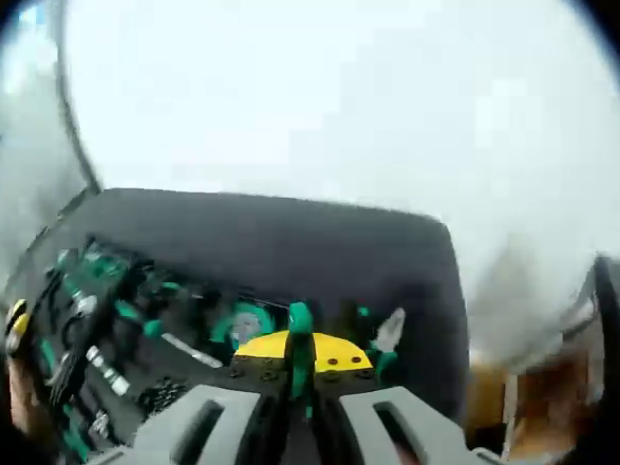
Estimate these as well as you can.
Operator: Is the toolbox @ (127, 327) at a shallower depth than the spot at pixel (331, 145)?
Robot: Yes.
